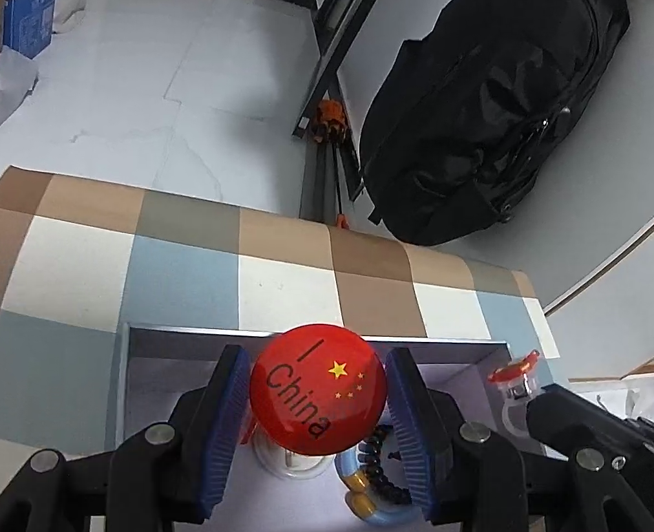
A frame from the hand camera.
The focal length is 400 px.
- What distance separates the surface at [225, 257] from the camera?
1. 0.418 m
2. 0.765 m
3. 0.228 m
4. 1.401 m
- 3.
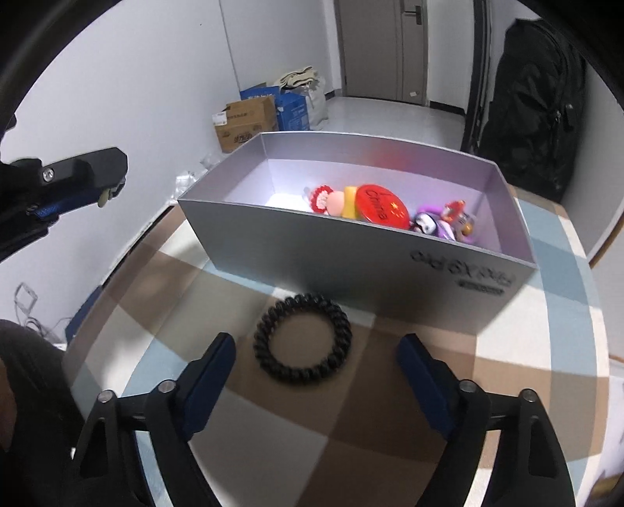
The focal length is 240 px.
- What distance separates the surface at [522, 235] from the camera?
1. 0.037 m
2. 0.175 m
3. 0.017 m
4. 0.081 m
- 4.
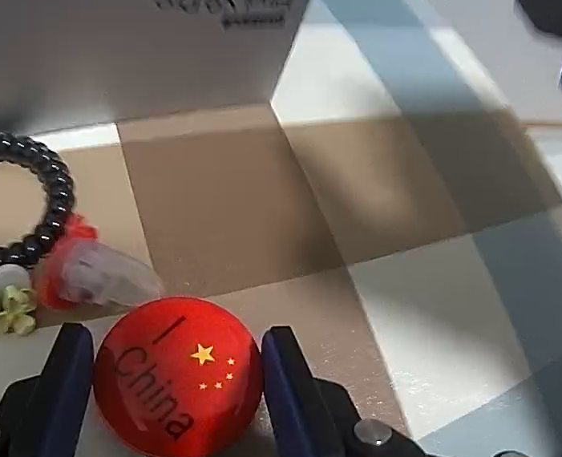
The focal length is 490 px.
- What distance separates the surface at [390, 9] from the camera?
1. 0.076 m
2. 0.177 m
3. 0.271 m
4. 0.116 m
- 3.
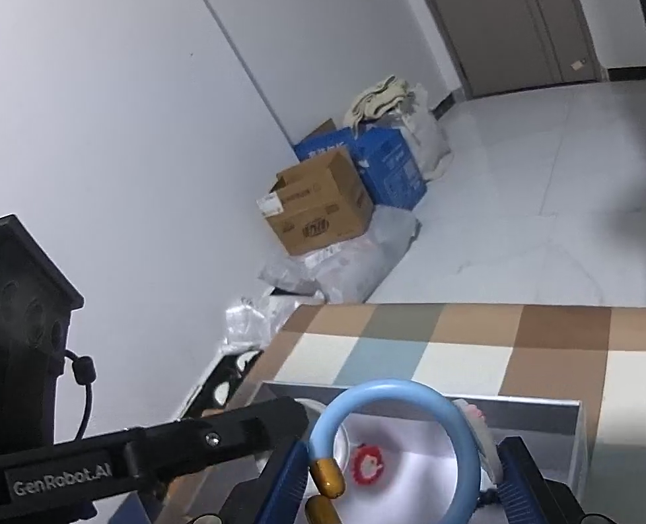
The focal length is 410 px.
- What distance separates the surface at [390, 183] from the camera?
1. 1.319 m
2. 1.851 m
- 1.
